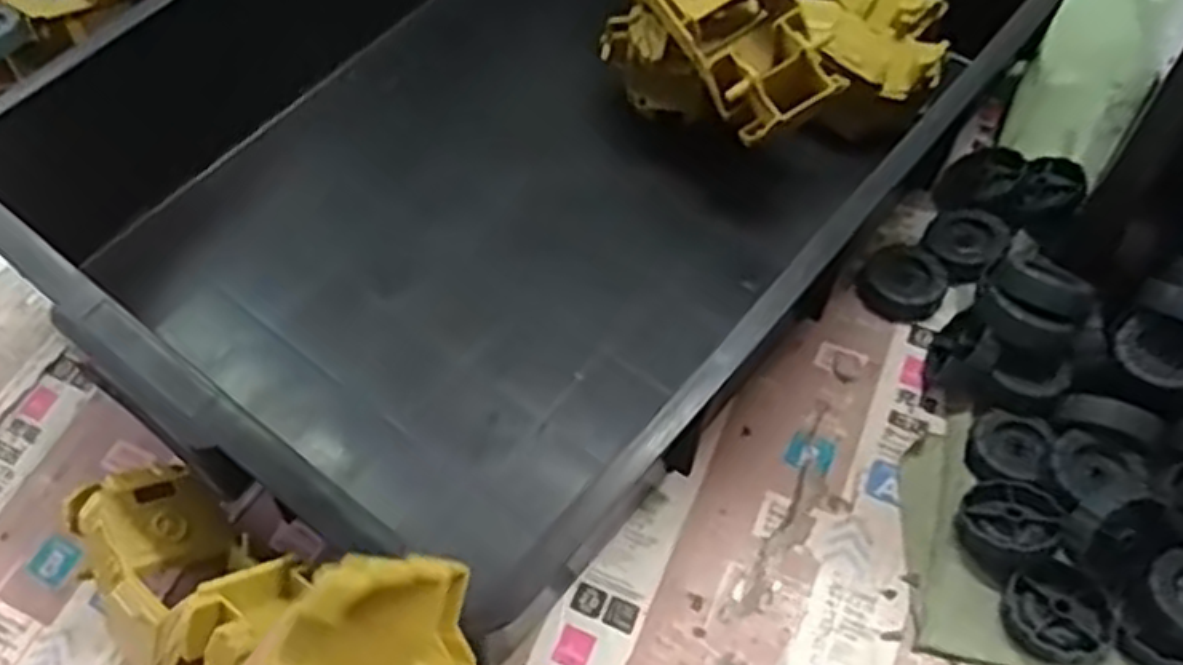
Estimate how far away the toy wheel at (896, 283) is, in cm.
49.3
